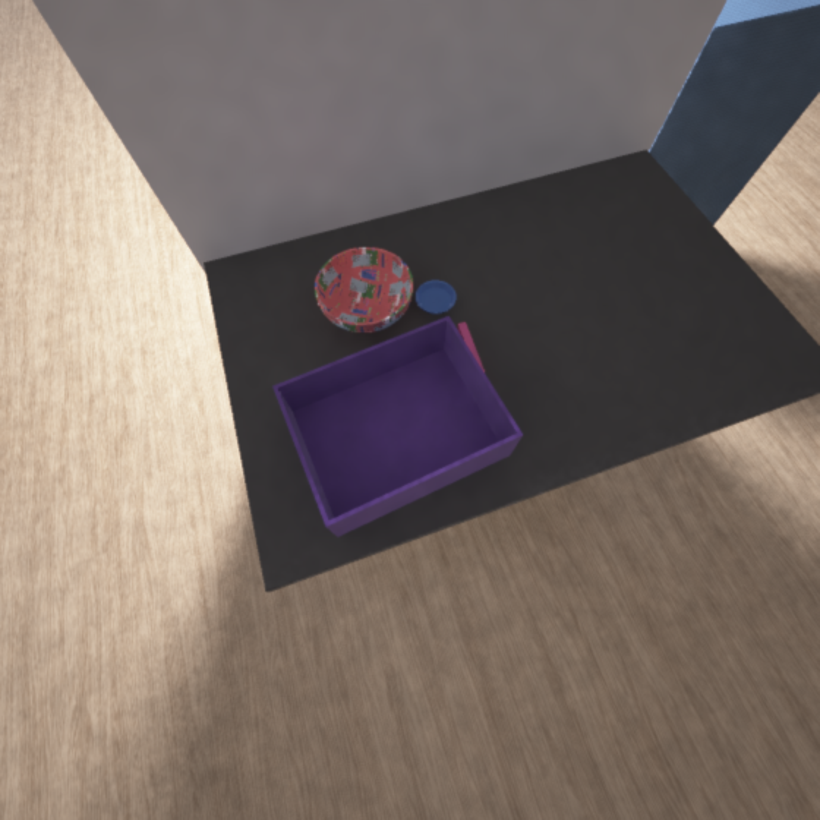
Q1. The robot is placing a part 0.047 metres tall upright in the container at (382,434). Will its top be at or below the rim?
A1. Yes.

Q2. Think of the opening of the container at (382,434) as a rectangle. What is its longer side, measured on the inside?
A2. 0.332 metres.

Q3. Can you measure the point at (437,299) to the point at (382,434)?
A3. 0.339 metres.

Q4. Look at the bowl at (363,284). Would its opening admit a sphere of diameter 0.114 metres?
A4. Yes.

